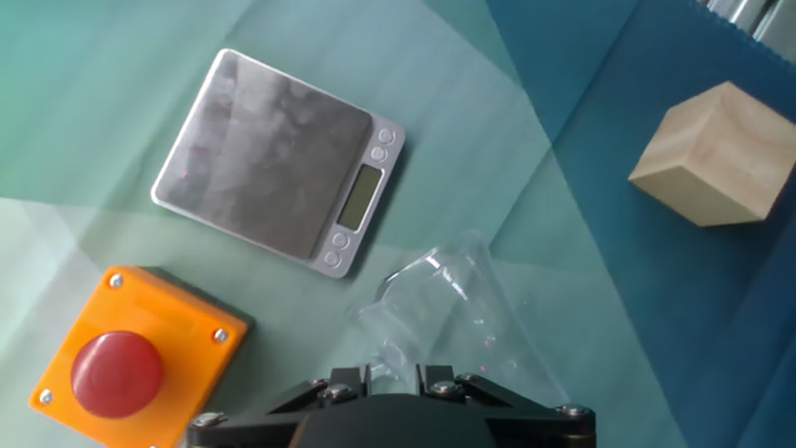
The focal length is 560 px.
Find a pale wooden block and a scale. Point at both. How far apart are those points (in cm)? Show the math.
Pale wooden block: at (714, 167), depth ≈ 31.8 cm
Scale: at (277, 169), depth ≈ 33.7 cm
Gap in the image plane ≈ 25.1 cm
Depth gap = 33.7 - 31.8 = 1.9 cm
Total distance = sqrt(gap in the image plane^2 + depth gap^2) = sqrt(25.1^2 + 1.9^2) = 25.2 cm
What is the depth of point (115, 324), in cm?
27.4
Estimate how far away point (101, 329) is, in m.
0.273
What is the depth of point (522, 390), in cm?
35.6
